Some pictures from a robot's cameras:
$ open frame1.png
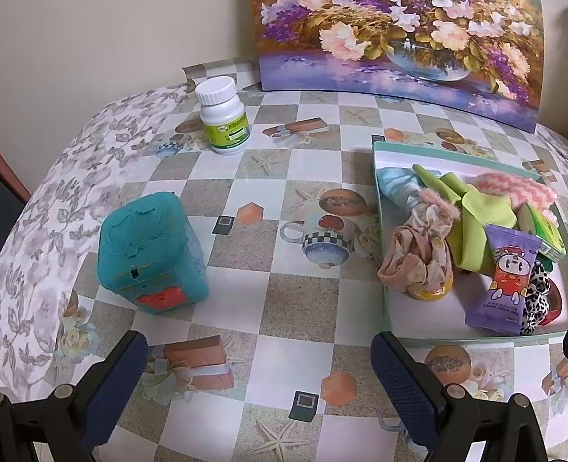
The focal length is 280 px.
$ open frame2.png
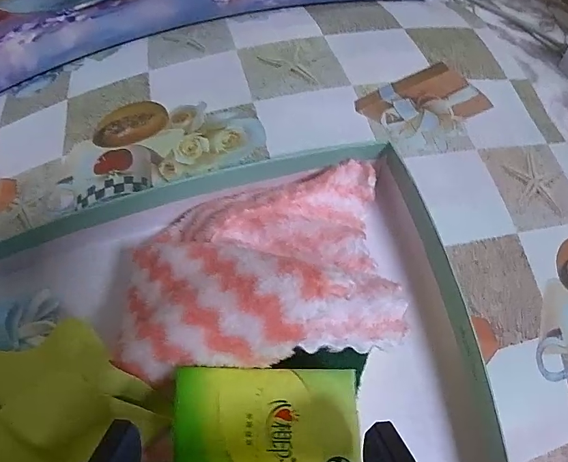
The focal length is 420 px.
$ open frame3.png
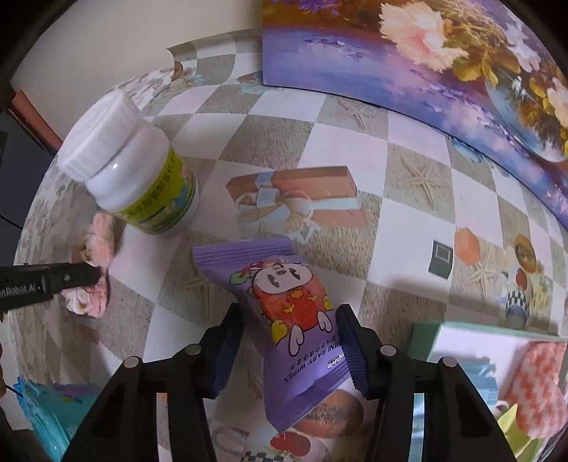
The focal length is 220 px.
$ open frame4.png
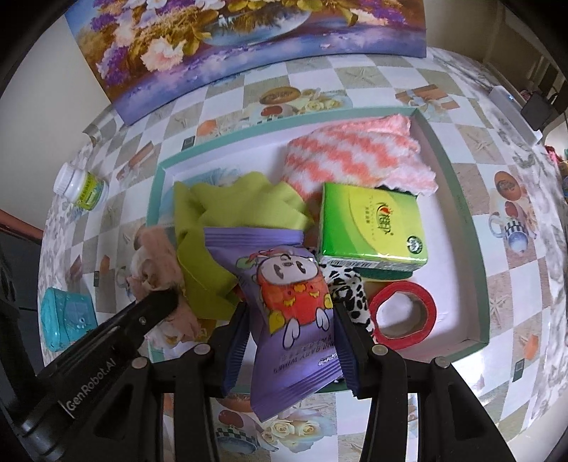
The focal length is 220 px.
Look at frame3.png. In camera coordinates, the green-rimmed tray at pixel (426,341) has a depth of 92 millimetres.
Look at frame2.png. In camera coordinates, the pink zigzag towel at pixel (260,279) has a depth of 134 millimetres.
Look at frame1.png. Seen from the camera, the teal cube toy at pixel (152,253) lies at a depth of 181 millimetres.
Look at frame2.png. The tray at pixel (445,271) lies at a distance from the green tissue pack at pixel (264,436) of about 113 millimetres.
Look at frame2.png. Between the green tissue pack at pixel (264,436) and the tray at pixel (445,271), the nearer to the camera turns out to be the green tissue pack.
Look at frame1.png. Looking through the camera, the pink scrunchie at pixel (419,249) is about 210 millimetres away.
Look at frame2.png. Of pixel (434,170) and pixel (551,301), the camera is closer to pixel (551,301).
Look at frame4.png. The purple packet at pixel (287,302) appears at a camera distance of 95 millimetres.
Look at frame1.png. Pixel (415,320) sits 216 millimetres from the camera.
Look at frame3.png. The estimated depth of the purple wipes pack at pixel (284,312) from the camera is 86 millimetres.
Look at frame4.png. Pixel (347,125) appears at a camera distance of 164 millimetres.
